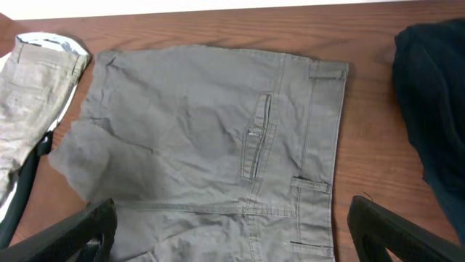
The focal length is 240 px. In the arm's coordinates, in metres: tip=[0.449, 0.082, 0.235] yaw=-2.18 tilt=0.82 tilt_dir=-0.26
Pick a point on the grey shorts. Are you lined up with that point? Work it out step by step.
Grey shorts: pixel (200, 139)
Going straight down, the gripper lands at: (295, 213)
Error right in the picture ≈ -0.143 m
Error up in the picture ≈ 0.115 m
Picture right, in the arm's axes = (cos(yaw), sin(yaw)) = (cos(-2.18), sin(-2.18)) = (-0.572, -0.820)
Picture up, in the arm's axes = (-sin(yaw), cos(yaw)) = (0.820, -0.572)
Move = error right × picture right + error up × picture up = -0.143 × (-0.572, -0.820) + 0.115 × (0.820, -0.572) = (0.176, 0.051) m
Target = tip + move = (0.449, 0.082) + (0.176, 0.051) = (0.625, 0.133) m
Distance to move = √(0.176² + 0.051²) = 0.183 m
Lined up (within 0.02 m)? 0.183 ≥ 0.02, so no
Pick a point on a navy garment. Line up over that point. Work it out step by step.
Navy garment: pixel (429, 66)
Going straight down, the gripper lands at: (295, 213)
Error right in the picture ≈ 0.160 m
Error up in the picture ≈ 0.151 m
Picture right, in the arm's axes = (cos(yaw), sin(yaw)) = (cos(-2.18), sin(-2.18)) = (-0.572, -0.820)
Picture up, in the arm's axes = (-sin(yaw), cos(yaw)) = (0.820, -0.572)
Move = error right × picture right + error up × picture up = 0.160 × (-0.572, -0.820) + 0.151 × (0.820, -0.572) = (0.032, -0.218) m
Target = tip + move = (0.449, 0.082) + (0.032, -0.218) = (0.481, -0.136) m
Distance to move = √(0.032² + (-0.218)²) = 0.220 m
Already lined up (within 0.02 m)? 0.220 ≥ 0.02, so no
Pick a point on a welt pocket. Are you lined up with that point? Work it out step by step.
Welt pocket: pixel (256, 131)
Going straight down, the gripper lands at: (295, 213)
Error right in the picture ≈ -0.049 m
Error up in the picture ≈ 0.119 m
Picture right, in the arm's axes = (cos(yaw), sin(yaw)) = (cos(-2.18), sin(-2.18)) = (-0.572, -0.820)
Picture up, in the arm's axes = (-sin(yaw), cos(yaw)) = (0.820, -0.572)
Move = error right × picture right + error up × picture up = -0.049 × (-0.572, -0.820) + 0.119 × (0.820, -0.572) = (0.126, -0.028) m
Target = tip + move = (0.449, 0.082) + (0.126, -0.028) = (0.575, 0.054) m
Distance to move = √(0.126² + (-0.028)²) = 0.129 m
Lined up (within 0.02 m)? 0.129 ≥ 0.02, so no
